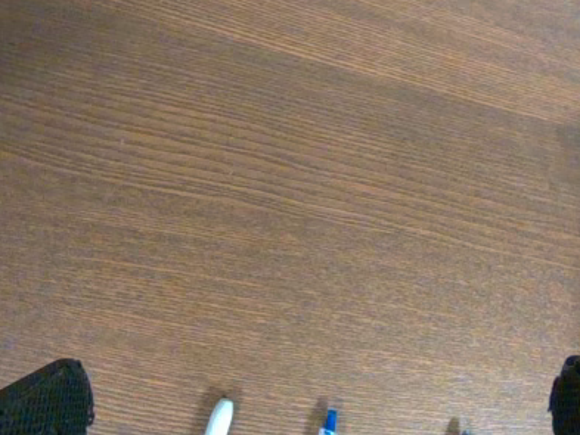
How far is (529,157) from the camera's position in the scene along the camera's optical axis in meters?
0.32

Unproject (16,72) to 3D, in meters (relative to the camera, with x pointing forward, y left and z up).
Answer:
(0.286, 0.156, 0.083)

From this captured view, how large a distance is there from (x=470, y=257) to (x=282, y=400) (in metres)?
0.14

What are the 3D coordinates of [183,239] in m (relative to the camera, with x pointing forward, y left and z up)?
(0.277, 0.059, -0.012)

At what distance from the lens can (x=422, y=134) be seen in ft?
1.03

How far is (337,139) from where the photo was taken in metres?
0.30

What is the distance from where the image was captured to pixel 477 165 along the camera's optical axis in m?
0.31

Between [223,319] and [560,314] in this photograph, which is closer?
[223,319]

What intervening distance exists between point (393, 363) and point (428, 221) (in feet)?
0.30

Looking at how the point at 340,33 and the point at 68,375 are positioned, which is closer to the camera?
the point at 68,375

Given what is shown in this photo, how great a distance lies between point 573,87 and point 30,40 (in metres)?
0.37

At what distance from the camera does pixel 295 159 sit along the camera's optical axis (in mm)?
297

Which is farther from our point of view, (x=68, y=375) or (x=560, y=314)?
(x=560, y=314)

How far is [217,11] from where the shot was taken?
1.026 feet

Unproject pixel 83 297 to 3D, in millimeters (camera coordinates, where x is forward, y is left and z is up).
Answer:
(264, 109, -42)

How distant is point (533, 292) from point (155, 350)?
0.766 feet

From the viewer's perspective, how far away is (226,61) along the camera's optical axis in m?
0.31

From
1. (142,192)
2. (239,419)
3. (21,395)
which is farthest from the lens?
(142,192)

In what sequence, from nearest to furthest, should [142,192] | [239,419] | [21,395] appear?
[21,395], [239,419], [142,192]

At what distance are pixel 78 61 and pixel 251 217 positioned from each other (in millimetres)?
138

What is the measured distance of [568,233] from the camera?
1.024 ft

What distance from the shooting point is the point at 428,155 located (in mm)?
311

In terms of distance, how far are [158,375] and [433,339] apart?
15.8cm
